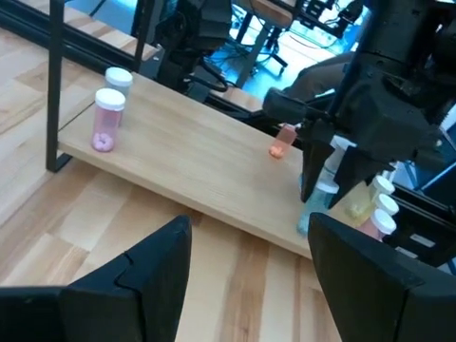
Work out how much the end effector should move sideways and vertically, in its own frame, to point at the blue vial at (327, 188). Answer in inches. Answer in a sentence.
To center the blue vial at (327, 188) on the tool axis, the gripper moves 3.9 in right and 2.7 in down.
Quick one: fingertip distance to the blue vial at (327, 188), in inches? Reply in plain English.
Straight-line range from the fingertips to the blue vial at (327, 188): 9.2 in.
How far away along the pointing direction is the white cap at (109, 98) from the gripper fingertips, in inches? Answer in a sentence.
The axial distance from the jaws to the white cap at (109, 98) is 7.6 in.
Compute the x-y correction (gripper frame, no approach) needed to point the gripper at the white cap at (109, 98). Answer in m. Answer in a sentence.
The alignment correction needed for the white cap at (109, 98) in the gripper's own frame is 0.114 m left and 0.024 m up.
